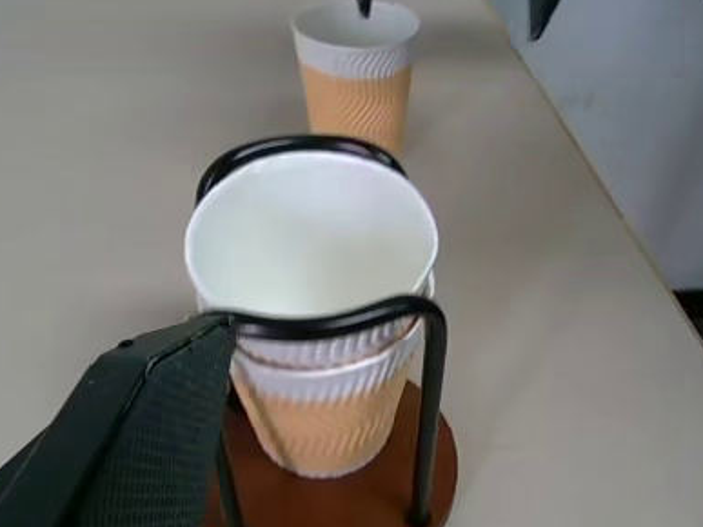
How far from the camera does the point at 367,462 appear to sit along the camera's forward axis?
10.27 inches

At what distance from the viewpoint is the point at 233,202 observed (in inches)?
8.92

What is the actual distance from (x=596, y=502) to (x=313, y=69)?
0.842 ft

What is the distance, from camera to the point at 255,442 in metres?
0.272

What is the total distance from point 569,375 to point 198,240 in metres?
0.178

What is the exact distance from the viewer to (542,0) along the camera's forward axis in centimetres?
30.5

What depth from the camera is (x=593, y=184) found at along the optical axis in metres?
0.416

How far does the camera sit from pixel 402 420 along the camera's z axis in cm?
27.7

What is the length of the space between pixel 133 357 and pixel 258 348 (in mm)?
107

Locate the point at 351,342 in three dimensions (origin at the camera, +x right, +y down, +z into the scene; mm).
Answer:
(0, 21, 186)

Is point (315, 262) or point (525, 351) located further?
point (525, 351)

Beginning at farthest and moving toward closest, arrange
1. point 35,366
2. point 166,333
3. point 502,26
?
point 502,26 > point 35,366 > point 166,333

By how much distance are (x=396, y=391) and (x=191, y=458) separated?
0.147m

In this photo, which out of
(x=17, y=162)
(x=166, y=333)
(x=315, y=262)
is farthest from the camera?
(x=17, y=162)

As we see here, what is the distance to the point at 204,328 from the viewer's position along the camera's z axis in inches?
3.68

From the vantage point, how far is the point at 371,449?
0.253 meters

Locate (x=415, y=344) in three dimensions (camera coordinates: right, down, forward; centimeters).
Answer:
(1.9, 2.4, 20.9)

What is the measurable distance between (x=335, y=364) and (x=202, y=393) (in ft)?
0.336

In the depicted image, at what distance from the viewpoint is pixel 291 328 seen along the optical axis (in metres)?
0.169

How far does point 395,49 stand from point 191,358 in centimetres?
31.7

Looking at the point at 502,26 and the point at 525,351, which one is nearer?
the point at 525,351

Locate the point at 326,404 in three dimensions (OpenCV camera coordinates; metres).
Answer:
(-0.007, 0.042, 0.211)
